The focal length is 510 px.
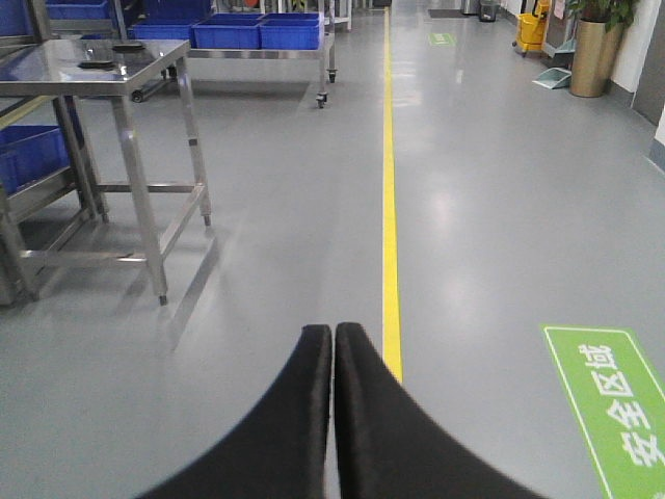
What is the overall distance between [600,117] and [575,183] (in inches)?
46.72

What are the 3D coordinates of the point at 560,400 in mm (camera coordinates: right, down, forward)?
(624, 459, 1409)

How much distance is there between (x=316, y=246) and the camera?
2097mm

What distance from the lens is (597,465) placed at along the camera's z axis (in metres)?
1.24

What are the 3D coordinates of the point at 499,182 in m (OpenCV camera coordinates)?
(0.857, -0.257, 2.628)

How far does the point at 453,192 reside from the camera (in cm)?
252.4

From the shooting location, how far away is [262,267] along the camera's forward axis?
197.4 cm

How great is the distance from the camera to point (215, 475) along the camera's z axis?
62 mm

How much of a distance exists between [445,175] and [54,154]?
1826mm

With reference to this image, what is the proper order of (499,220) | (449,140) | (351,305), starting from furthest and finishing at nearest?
(449,140), (499,220), (351,305)

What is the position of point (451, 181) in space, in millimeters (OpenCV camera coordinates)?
(617, -264, 2642)

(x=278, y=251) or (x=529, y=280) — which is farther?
(x=278, y=251)

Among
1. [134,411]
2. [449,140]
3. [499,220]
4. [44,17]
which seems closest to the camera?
[134,411]

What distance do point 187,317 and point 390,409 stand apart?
68.04 inches

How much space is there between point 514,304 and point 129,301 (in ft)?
4.38

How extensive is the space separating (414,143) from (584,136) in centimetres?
107.5

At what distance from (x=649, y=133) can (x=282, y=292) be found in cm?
272.2

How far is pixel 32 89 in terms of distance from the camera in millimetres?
1415

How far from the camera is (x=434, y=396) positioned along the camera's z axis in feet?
4.66

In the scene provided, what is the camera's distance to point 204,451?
49.89 inches

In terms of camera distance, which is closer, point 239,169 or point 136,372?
point 136,372

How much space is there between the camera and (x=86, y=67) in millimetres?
1544

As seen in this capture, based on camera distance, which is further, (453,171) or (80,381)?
(453,171)
